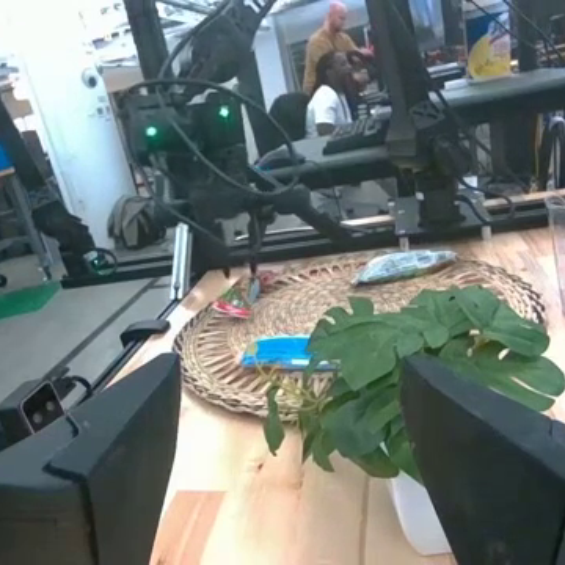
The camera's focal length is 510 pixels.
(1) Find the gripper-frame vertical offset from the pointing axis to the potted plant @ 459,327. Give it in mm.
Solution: 45 down
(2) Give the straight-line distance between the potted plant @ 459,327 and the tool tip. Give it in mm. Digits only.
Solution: 154
